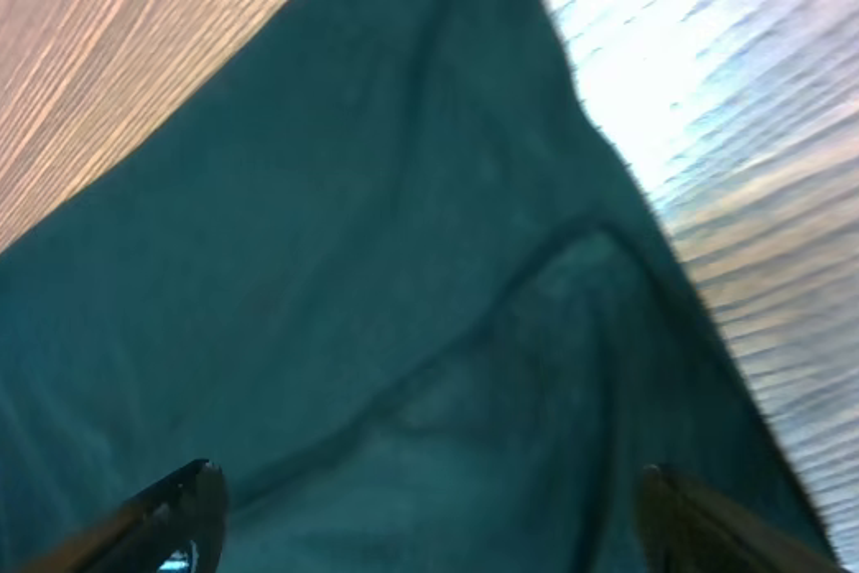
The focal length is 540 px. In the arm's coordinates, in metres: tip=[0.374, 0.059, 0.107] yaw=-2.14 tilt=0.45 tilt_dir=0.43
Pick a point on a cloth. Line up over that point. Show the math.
Cloth: pixel (357, 302)
Where the gripper would land: (547, 335)
Gap right in the picture ≈ -0.081 m
Gap up in the picture ≈ 0.005 m
Picture right, in the arm's axes = (cos(yaw), sin(yaw)) = (cos(-2.14), sin(-2.14)) = (-0.539, -0.842)
Picture up, in the arm's axes = (-sin(yaw), cos(yaw)) = (0.842, -0.539)
Move = gap right × picture right + gap up × picture up = -0.081 × (-0.539, -0.842) + 0.005 × (0.842, -0.539) = (0.048, 0.066) m
Target = tip + move = (0.374, 0.059) + (0.048, 0.066) = (0.422, 0.125) m
Length of the move = √(0.048² + 0.066²) = 0.082 m
Already lined up (within 0.02 m)? 0.082 ≥ 0.02, so no
